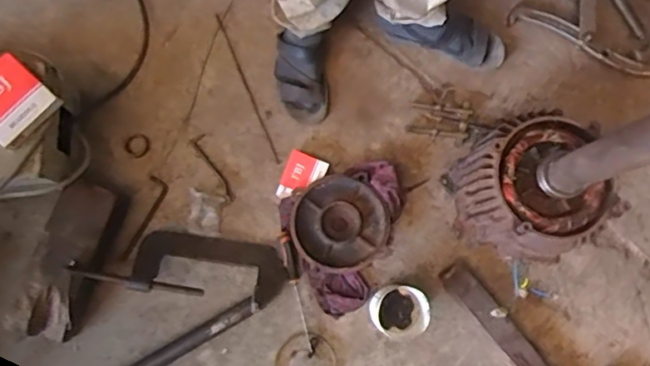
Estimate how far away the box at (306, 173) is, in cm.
109.5
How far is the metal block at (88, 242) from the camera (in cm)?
103.0
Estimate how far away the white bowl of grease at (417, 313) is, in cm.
102.6
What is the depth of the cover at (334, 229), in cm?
107.3
